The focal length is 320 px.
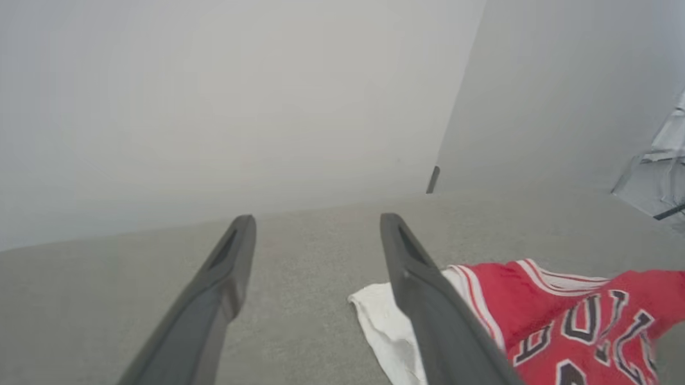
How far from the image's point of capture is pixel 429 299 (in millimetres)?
77

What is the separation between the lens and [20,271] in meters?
0.311

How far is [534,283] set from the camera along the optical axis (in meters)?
0.344

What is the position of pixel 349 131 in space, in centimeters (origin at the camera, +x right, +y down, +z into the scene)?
(1.2, -12.1, 62.3)

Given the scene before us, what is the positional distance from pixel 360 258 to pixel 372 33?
1.262ft

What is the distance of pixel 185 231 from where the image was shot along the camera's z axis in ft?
1.242

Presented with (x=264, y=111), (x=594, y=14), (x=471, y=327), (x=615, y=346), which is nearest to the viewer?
(x=471, y=327)

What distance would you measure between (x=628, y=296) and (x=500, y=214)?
20.4 centimetres

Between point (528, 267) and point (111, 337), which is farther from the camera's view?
point (528, 267)

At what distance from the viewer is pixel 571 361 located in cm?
22.7

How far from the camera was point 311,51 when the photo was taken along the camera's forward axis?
0.507 metres

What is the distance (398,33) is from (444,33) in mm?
98

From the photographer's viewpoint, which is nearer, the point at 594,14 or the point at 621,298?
the point at 621,298

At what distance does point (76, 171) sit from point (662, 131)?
5.643 feet

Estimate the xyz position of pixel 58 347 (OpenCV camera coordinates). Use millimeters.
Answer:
(-237, 131, 248)

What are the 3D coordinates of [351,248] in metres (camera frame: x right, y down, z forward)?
(0.009, 0.064, 0.371)

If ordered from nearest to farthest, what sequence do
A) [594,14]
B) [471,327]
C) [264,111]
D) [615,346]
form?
[471,327], [615,346], [264,111], [594,14]

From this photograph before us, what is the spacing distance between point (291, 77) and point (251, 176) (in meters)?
0.204

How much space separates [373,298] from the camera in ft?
0.998

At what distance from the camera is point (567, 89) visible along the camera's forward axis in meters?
0.874

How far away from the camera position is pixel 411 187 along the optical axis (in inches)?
30.55

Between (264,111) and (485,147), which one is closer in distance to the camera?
(264,111)

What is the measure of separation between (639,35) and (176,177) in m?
1.211
